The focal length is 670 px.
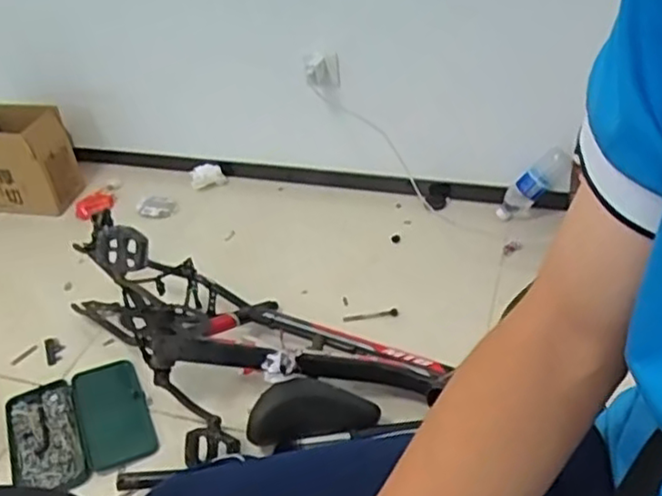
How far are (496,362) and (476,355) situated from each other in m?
0.016

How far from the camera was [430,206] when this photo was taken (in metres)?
1.722

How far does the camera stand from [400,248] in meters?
1.592

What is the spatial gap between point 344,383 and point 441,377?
0.572 feet

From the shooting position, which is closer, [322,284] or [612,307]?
[612,307]

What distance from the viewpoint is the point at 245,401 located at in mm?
1335

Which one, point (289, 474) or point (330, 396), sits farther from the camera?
point (330, 396)

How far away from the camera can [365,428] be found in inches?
45.86

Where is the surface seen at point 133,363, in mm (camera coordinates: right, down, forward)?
(-398, 234, 1352)

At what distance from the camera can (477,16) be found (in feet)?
6.350

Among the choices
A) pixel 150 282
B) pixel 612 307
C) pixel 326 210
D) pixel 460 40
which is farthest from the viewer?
pixel 460 40

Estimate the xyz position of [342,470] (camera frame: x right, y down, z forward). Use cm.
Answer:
(0.9, 17.0, 51.2)

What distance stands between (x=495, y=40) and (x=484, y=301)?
0.938 m

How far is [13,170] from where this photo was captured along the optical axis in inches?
65.82

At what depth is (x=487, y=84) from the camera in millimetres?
2082

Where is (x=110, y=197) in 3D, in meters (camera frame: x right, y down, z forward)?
(-0.593, -0.136, 1.805)

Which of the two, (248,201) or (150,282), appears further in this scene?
(248,201)

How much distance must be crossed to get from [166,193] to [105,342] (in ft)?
1.758

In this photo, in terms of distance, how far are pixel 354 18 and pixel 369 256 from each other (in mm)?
584

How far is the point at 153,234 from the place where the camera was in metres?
1.679

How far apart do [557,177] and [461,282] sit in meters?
0.341

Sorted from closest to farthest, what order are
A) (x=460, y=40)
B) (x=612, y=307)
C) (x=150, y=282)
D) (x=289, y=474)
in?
(x=612, y=307) → (x=289, y=474) → (x=150, y=282) → (x=460, y=40)

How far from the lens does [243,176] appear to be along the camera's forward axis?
188.0cm
